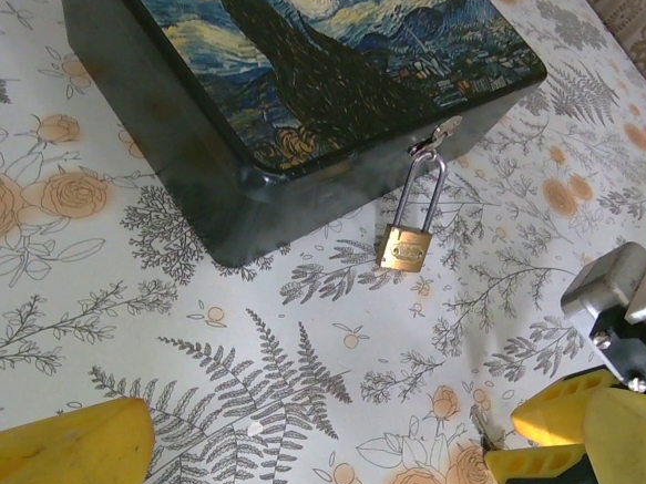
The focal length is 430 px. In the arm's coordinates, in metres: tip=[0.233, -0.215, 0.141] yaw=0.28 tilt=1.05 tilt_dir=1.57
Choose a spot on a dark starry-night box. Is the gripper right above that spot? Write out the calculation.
Dark starry-night box: at (332, 58)
Going straight down, the gripper lands at: (246, 464)
Offset right in the image ~ 0.001 m
Offset up in the image ~ 0.167 m
Image right, in the arm's axes = (cos(yaw), sin(yaw)) = (cos(0.28), sin(0.28)) = (0.961, 0.276)
Image up, in the arm's axes = (-sin(yaw), cos(yaw)) = (-0.276, 0.961)
Move = offset right * image right + offset up * image up = 0.001 * (0.961, 0.276) + 0.167 * (-0.276, 0.961) = (-0.045, 0.161) m
New position = tip + move = (0.233, -0.215) + (-0.045, 0.161) = (0.188, -0.054) m
Length of the move = sqrt((-0.045)**2 + 0.161**2) = 0.167 m
Lined up (within 0.02 m)? 0.167 >= 0.02, so no
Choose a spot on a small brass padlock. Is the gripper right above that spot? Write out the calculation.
Small brass padlock: at (404, 248)
Going straight down, the gripper lands at: (246, 464)
Offset right in the image ~ 0.076 m
Offset up in the image ~ 0.119 m
Image right, in the arm's axes = (cos(yaw), sin(yaw)) = (cos(0.28), sin(0.28)) = (0.961, 0.276)
Image up, in the arm's axes = (-sin(yaw), cos(yaw)) = (-0.276, 0.961)
Move = offset right * image right + offset up * image up = 0.076 * (0.961, 0.276) + 0.119 * (-0.276, 0.961) = (0.040, 0.135) m
New position = tip + move = (0.233, -0.215) + (0.040, 0.135) = (0.273, -0.080) m
Length of the move = sqrt(0.040**2 + 0.135**2) = 0.141 m
Lined up (within 0.02 m)? 0.141 >= 0.02, so no
